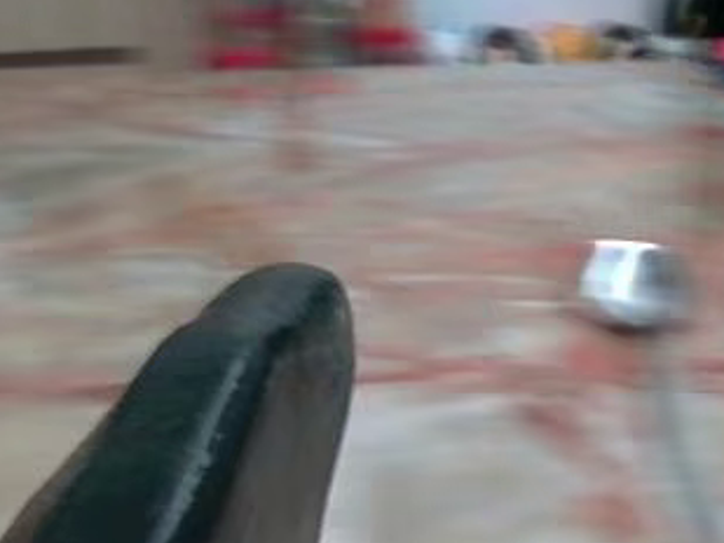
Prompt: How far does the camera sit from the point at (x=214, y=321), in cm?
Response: 8.2 cm

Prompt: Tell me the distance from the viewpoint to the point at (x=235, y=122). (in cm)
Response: 79.3 cm

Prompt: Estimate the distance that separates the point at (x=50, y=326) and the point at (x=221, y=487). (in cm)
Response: 35.2 cm

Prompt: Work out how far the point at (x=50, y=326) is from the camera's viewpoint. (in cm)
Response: 39.5 cm

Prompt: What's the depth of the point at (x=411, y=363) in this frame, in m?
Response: 0.332 m

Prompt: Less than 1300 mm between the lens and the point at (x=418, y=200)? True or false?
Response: true

